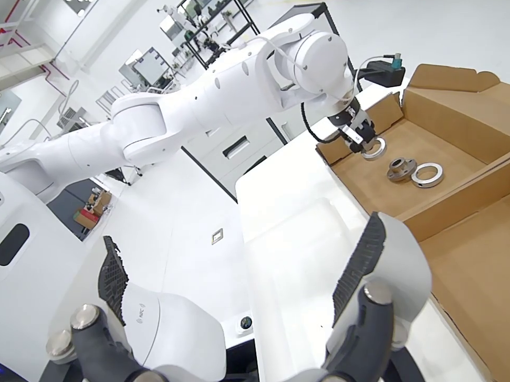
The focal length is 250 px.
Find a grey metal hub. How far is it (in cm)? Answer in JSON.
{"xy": [401, 168], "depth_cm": 47.2}
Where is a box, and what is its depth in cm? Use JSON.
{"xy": [506, 243], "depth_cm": 31.5}
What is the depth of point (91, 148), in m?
0.426
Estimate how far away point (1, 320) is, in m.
0.286
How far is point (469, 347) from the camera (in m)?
0.258
